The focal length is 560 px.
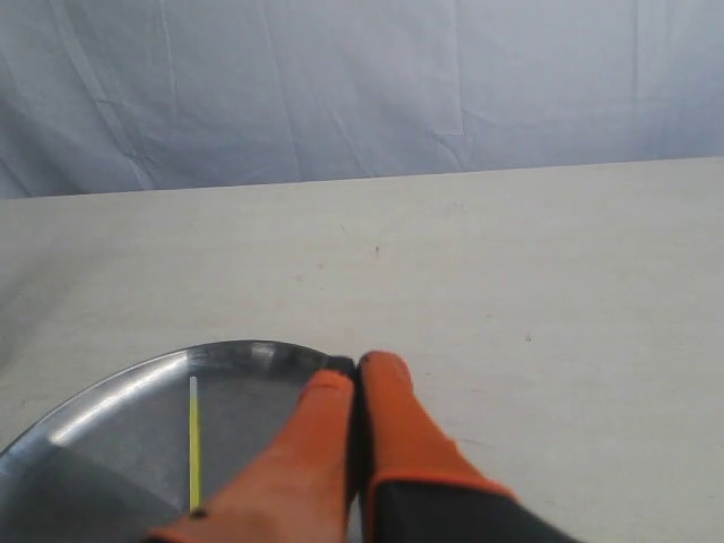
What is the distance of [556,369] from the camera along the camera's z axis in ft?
1.224

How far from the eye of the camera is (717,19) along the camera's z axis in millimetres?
605

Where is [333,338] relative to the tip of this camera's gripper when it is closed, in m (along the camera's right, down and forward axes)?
(-0.020, 0.038, 0.309)

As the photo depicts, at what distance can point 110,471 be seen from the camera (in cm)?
34.4

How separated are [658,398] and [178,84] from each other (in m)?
0.611

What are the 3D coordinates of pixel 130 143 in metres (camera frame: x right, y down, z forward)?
(-0.304, -0.139, 0.745)

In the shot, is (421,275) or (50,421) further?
(421,275)

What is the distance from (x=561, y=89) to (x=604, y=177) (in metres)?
0.128

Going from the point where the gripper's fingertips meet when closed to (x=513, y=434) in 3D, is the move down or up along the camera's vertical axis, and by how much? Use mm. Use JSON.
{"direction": "down", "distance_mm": 79}

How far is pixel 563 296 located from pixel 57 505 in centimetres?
37.0

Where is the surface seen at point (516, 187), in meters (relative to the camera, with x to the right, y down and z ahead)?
(0.170, -0.066, 0.606)

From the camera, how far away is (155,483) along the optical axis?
0.333 meters

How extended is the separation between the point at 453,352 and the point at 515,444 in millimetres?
85

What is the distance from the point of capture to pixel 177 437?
0.360m

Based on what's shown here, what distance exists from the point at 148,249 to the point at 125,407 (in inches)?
9.71

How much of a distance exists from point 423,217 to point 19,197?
2.047 ft

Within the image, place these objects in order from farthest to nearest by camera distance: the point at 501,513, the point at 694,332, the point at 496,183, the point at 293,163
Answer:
the point at 293,163 → the point at 496,183 → the point at 694,332 → the point at 501,513

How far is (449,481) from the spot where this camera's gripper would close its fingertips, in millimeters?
50

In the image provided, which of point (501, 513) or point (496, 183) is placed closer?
point (501, 513)

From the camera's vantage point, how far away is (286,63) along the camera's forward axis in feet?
2.179

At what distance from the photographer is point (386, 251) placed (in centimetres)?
52.8

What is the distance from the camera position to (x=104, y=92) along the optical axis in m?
0.706

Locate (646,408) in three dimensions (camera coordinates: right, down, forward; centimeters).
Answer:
(17.1, 9.6, 33.6)

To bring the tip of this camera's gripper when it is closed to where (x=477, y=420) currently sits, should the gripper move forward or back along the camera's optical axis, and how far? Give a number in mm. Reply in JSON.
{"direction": "forward", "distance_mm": 225}

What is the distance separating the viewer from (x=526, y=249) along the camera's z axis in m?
0.498

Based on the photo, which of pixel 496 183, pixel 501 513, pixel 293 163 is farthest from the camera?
pixel 293 163
